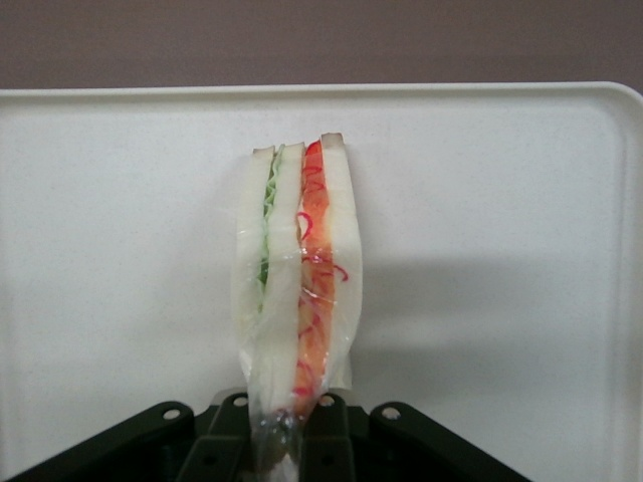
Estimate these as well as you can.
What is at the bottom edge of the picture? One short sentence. It is a black gripper with two jaws.
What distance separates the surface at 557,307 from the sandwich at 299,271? 16.8 cm.
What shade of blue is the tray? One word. White
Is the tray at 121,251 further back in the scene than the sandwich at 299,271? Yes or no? Yes.
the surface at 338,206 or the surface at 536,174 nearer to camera The surface at 338,206.
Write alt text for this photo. A black gripper holds a plastic-wrapped sandwich over a white tray.
